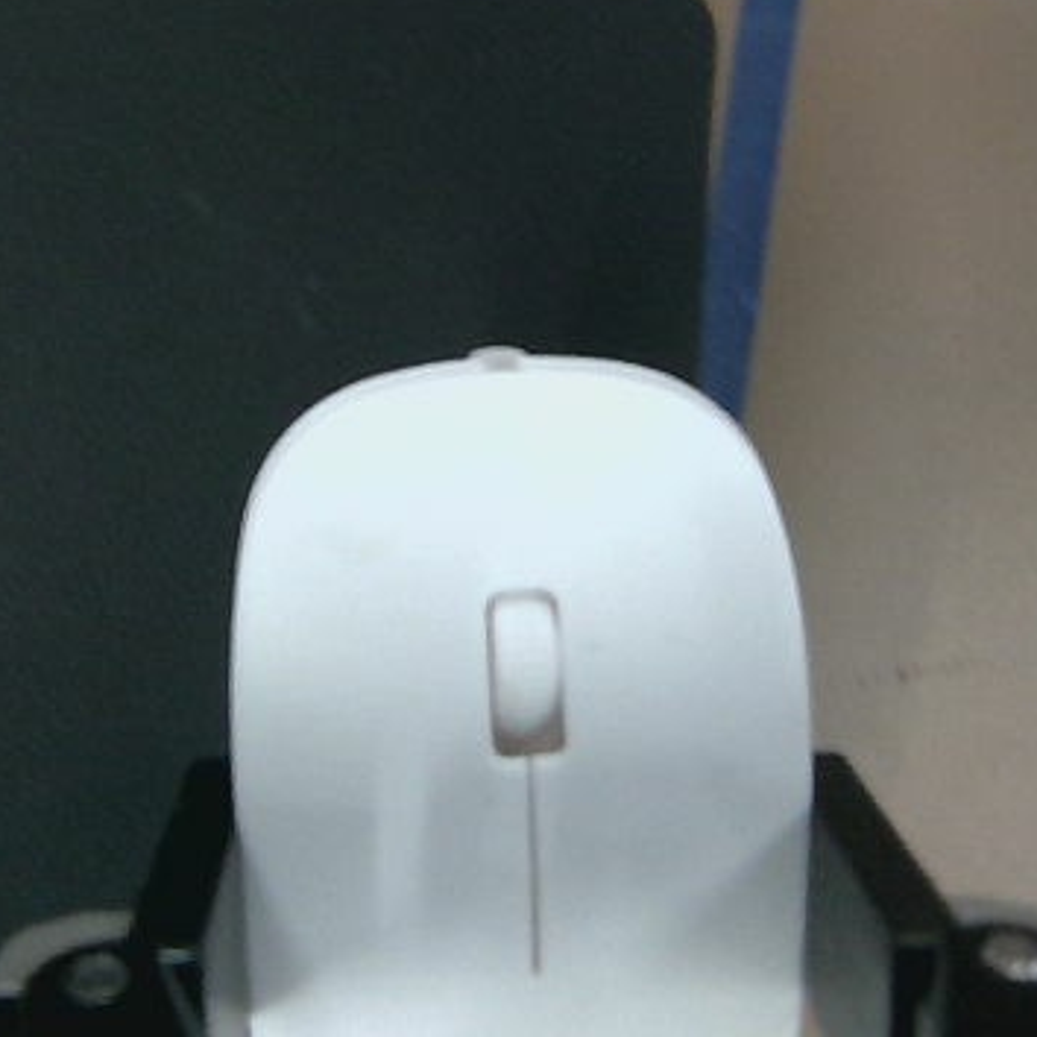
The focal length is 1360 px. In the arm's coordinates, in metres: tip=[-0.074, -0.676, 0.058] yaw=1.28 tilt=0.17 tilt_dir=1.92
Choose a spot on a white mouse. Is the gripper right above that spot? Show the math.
White mouse: at (522, 719)
Going straight down, the gripper lands at: (513, 824)
Gap right in the picture ≈ -0.004 m
Gap up in the picture ≈ 0.021 m
Picture right, in the arm's axes = (cos(yaw), sin(yaw)) = (cos(1.28), sin(1.28)) = (0.287, 0.958)
Picture up, in the arm's axes = (-sin(yaw), cos(yaw)) = (-0.958, 0.287)
Move = gap right × picture right + gap up × picture up = -0.004 × (0.287, 0.958) + 0.021 × (-0.958, 0.287) = (-0.021, 0.002) m
Target = tip + move = (-0.074, -0.676) + (-0.021, 0.002) = (-0.095, -0.674) m
Length of the move = √((-0.021)² + 0.002²) = 0.021 m
Lined up (within 0.02 m)? 0.021 ≥ 0.02, so no
